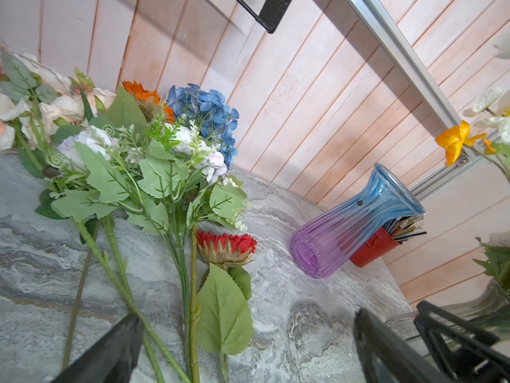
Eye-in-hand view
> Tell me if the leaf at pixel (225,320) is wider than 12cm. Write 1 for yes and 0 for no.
0
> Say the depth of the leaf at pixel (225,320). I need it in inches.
9.9in
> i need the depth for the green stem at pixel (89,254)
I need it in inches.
8.8in
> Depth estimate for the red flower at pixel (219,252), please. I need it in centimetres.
27.6cm
